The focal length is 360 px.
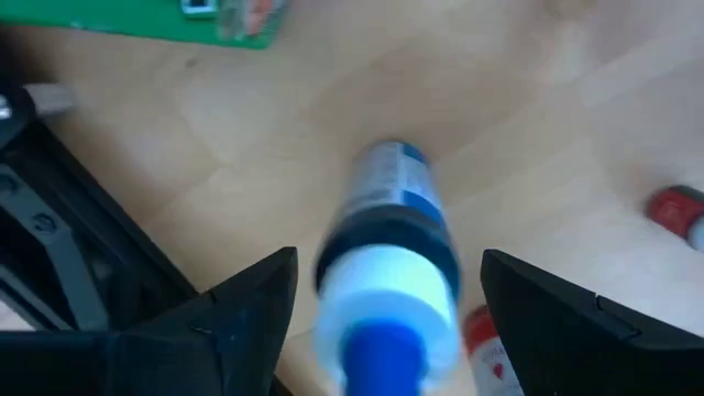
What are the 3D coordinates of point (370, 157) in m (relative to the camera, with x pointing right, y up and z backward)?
(0.006, 0.016, -0.135)

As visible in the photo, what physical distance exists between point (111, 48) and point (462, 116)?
0.143 m

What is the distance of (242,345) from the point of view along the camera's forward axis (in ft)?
0.226

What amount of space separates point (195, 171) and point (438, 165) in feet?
0.351

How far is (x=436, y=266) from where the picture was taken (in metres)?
0.073

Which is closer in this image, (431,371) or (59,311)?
(431,371)

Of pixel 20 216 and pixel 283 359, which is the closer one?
pixel 20 216

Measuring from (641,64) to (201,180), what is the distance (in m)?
0.181

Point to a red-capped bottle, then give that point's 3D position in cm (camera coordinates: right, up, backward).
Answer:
(672,209), at (12.1, -0.3, -13.4)

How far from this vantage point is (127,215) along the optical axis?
170 mm

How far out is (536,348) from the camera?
0.078 m

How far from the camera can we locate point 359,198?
0.094m

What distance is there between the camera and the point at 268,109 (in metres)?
0.146

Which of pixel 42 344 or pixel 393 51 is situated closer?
pixel 42 344

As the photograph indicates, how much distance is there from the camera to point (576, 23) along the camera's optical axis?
12.5 centimetres

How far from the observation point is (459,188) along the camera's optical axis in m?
0.152

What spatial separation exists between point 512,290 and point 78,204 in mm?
172

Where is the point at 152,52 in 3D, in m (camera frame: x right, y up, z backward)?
(-0.081, 0.060, -0.141)
